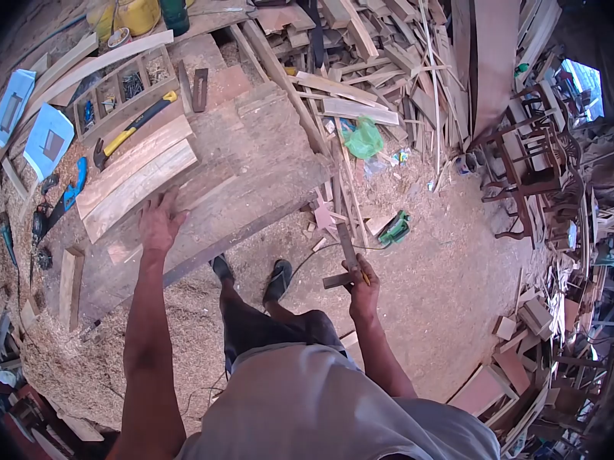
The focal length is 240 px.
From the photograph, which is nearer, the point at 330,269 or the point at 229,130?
the point at 229,130

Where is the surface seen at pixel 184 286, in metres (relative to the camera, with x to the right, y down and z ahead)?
(-0.720, 0.331, 1.221)

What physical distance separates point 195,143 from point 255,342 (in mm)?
579

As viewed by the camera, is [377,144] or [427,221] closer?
[377,144]

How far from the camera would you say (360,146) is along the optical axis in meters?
1.222

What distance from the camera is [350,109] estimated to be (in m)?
1.090

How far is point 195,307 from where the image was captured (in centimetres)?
125.3

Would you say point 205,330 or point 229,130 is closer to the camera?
point 229,130

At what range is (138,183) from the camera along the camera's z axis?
0.494 m

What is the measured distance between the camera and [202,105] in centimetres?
58.7

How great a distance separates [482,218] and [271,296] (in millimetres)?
1989

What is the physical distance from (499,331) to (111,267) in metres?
3.046

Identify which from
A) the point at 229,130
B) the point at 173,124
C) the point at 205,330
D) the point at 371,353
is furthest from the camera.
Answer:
the point at 205,330

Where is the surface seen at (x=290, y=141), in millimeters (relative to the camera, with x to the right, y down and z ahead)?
(-48, -254, 639)

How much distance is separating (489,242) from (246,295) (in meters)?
2.202

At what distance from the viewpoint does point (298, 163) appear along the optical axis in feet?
2.132

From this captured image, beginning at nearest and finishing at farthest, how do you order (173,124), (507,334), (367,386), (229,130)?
(367,386)
(173,124)
(229,130)
(507,334)

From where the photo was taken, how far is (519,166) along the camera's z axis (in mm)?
1282

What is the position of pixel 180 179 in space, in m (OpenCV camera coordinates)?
(-0.349, -0.138, 0.570)

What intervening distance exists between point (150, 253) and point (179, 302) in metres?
0.995

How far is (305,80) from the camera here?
37.84 inches

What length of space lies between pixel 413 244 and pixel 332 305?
2.440 feet

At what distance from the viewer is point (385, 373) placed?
393mm
